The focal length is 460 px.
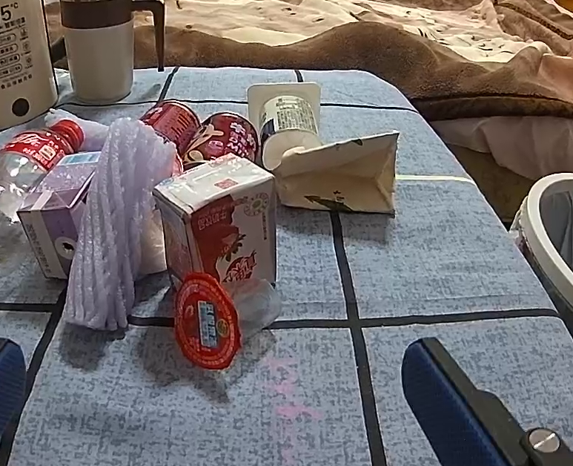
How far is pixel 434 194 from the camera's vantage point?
35.4 centimetres

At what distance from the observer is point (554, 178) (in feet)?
1.282

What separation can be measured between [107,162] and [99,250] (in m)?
0.046

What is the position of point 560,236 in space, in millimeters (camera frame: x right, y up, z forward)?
(286, -7, 413)

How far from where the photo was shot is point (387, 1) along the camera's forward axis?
1728mm

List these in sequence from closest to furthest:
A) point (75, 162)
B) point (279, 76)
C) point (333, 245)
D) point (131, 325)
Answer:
point (131, 325) → point (75, 162) → point (333, 245) → point (279, 76)

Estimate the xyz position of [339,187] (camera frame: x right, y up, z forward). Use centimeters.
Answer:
(3.7, 3.2, 32.1)

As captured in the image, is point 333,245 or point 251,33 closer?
point 333,245

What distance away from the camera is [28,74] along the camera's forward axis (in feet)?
1.362

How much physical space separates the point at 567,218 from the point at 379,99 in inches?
10.20

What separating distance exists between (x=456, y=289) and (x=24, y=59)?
1.510ft

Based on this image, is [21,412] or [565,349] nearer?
[21,412]

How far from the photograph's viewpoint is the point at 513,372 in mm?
221

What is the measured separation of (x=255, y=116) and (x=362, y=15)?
1.113 meters

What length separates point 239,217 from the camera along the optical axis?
222mm

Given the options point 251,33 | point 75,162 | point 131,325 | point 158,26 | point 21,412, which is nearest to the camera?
point 21,412

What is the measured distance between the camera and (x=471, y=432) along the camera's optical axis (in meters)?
0.079

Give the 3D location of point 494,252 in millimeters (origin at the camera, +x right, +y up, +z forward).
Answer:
(150, -15, 304)

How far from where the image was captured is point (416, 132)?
0.453 metres

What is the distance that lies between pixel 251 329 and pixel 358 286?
7.0 cm

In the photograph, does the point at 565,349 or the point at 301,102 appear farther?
the point at 301,102

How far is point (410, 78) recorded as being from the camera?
729mm

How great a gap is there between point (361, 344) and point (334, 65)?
592mm
